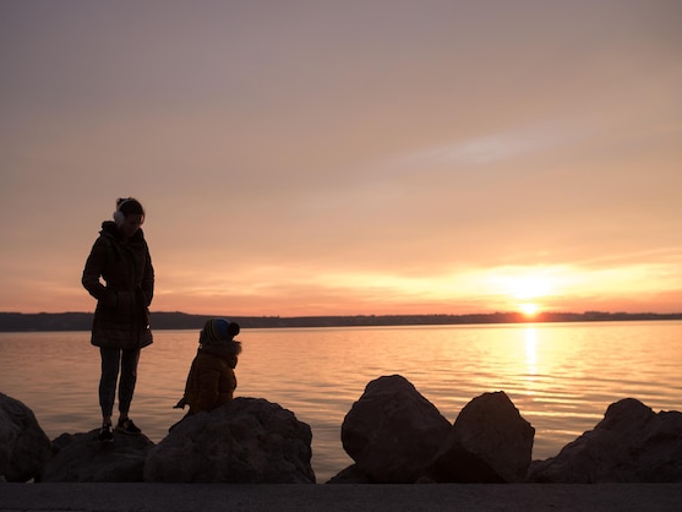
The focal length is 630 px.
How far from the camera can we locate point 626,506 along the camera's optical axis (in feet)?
13.7

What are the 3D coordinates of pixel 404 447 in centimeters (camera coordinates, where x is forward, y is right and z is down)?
(657, 66, 199)

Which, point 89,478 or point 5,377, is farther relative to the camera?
point 5,377

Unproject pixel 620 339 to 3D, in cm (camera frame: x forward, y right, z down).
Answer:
(7751, 3393, 1021)

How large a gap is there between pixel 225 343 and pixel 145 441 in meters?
1.44

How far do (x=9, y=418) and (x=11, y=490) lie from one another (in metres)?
3.00

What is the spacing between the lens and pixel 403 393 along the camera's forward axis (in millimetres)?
6875

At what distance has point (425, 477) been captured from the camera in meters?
6.48

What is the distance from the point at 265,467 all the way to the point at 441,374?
26.8 m

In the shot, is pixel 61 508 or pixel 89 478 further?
pixel 89 478

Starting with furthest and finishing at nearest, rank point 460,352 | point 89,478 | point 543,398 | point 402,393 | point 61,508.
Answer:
1. point 460,352
2. point 543,398
3. point 402,393
4. point 89,478
5. point 61,508

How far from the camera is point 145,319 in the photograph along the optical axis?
638 cm

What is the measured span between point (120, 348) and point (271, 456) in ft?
6.34

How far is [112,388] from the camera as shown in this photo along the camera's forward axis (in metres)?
6.14

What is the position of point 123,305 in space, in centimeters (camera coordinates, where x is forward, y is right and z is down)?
(614, -213, 48)

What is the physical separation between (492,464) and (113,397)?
3758 mm

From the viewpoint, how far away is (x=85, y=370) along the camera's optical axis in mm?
34210

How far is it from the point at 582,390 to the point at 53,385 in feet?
69.1

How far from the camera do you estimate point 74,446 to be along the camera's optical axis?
632 centimetres

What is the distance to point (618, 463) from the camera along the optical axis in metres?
6.21

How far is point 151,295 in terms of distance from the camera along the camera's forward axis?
6.53 meters

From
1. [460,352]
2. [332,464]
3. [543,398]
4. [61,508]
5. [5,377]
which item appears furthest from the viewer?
[460,352]

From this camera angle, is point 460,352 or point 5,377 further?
point 460,352
